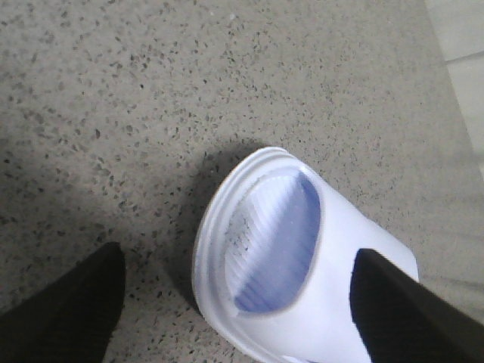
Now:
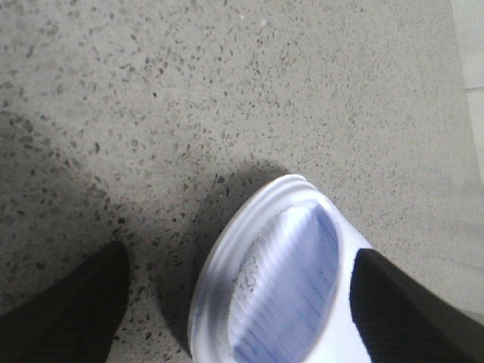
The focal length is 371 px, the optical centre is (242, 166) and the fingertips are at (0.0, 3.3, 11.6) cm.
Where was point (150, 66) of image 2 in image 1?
[135, 62]
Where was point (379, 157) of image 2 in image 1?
[361, 131]
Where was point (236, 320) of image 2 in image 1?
[234, 273]
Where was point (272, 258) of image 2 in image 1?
[263, 221]
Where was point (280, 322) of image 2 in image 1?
[274, 276]
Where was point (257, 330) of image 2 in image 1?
[254, 284]
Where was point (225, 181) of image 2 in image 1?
[214, 159]
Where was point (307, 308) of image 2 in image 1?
[297, 263]
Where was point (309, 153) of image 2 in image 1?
[291, 131]
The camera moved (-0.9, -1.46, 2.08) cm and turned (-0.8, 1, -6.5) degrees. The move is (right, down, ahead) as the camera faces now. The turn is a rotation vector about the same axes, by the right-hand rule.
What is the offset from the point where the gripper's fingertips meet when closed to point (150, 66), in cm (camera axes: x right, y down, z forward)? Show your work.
In image 1: (135, 62)
Lens distortion: small
With the camera's turn undone = (135, 62) rotated by (0.8, -1, 6.5) degrees = (140, 44)
Parallax in y = 44 - 66 = -22 px
Pixels from centre = 44 - 166 = -122 px
Depth = (focal length × move down - pixels from centre × move ahead) / parallax = (371 × (-1.46) - (-122) × 2.08) / (-22) = (-541.66 - (-253.76)) / (-22) = -287.9 / (-22) = 13.1 cm
Right of the camera = (x - centre x) × depth / focal length = (150 - 242) × 13.1 / 371 = -3.2 cm
Down from the camera = (y - centre y) × depth / focal length = (66 - 166) × 13.1 / 371 = -3.5 cm
From the fingertips = (right, down, depth) - fingertips = (-3.2, -3.5, 13.1) - (0.0, 3.3, 11.6) = (-3.2, -6.8, 1.5) cm
Would closing now pinch that exact spot? no
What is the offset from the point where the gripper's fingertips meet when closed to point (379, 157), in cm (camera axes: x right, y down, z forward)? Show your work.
In image 1: (361, 131)
Lens distortion: small
With the camera's turn undone = (361, 131) rotated by (0.8, -1, 6.5) degrees = (358, 139)
Parallax in x = 358 - 379 = -21 px
Pixels from centre = 358 - 242 = 116 px
Depth = (focal length × move right - pixels from centre × move ahead) / parallax = (371 × (-0.9) - 116 × 2.08) / (-21) = (-333.9 - 241.28) / (-21) = -575.18 / (-21) = 27.4 cm
Right of the camera = (x - centre x) × depth / focal length = (379 - 242) × 27.4 / 371 = 10.1 cm
Down from the camera = (y - centre y) × depth / focal length = (157 - 166) × 27.4 / 371 = -0.7 cm
From the fingertips = (right, down, depth) - fingertips = (10.1, -0.7, 27.4) - (0.0, 3.3, 11.6) = (10.1, -4.0, 15.8) cm
Would closing now pinch that exact spot? no
